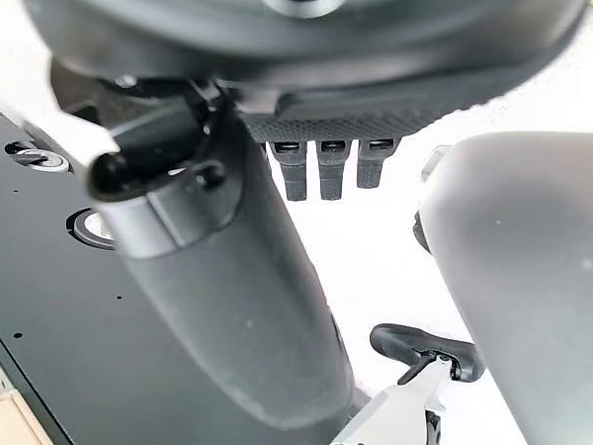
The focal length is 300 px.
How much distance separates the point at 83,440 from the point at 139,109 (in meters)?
0.48

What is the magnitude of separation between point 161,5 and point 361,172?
0.14 meters

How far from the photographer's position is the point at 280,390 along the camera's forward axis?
0.07 metres

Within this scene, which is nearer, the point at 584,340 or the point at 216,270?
the point at 216,270

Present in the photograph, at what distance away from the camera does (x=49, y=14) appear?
42 millimetres

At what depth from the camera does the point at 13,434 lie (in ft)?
1.09

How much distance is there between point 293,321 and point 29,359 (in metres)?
0.55

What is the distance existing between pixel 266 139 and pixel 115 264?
0.66 m

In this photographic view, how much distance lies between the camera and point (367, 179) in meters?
0.17

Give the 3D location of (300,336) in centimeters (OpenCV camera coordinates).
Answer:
(0.1, 2.4, 6.3)

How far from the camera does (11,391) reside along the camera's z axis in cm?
37.8

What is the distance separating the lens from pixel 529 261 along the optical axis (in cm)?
9.6

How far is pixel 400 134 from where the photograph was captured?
9.4cm

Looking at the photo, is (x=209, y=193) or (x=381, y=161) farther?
(x=381, y=161)

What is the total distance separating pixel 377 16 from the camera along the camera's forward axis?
0.136ft

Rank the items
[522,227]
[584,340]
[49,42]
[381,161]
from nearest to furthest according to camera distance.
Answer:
[49,42] < [584,340] < [522,227] < [381,161]

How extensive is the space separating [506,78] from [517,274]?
7.0 cm

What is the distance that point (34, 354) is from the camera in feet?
1.39

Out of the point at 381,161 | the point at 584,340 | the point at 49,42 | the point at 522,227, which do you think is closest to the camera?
the point at 49,42

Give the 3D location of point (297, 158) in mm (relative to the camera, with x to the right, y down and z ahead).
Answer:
(0, -32, 150)

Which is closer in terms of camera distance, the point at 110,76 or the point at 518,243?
the point at 110,76

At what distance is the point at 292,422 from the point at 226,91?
0.07 m

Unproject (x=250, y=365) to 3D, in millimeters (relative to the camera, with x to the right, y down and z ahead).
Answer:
(-9, 29, 60)
